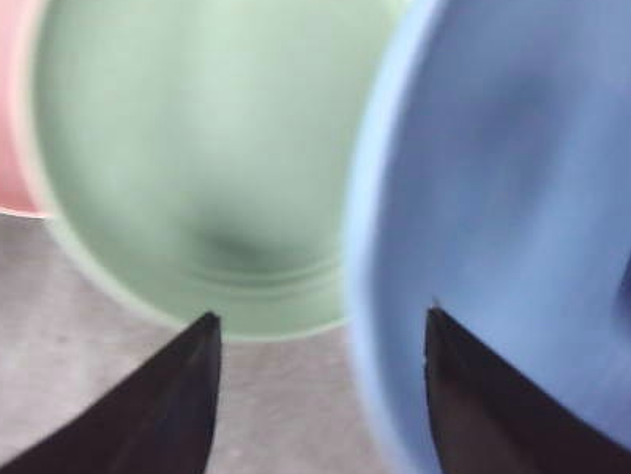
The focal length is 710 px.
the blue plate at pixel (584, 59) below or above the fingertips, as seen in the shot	above
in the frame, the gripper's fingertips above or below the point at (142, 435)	above
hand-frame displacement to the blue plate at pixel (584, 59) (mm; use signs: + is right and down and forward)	79, -24, 106
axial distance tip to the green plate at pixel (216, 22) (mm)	202
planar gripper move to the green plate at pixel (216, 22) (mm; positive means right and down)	-44, -18
